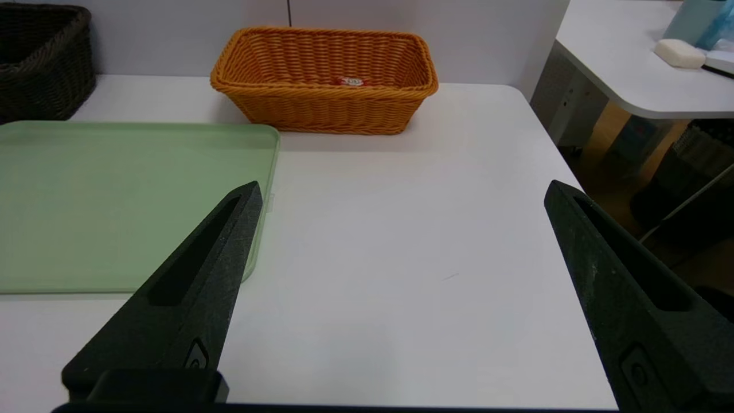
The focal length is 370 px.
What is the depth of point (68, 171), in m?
0.450
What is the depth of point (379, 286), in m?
0.361
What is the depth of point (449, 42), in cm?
61.7
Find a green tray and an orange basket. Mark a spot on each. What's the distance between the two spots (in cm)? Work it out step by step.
Green tray: pixel (113, 187), depth ≈ 43.6 cm
Orange basket: pixel (278, 66), depth ≈ 60.6 cm
Difference in the image plane ≈ 25.8 cm
Depth difference = 60.6 − 43.6 = 17.0 cm
Straight-line distance = √(difference in the image plane² + depth difference²) = √(25.8² + 17.0²) = 30.9 cm
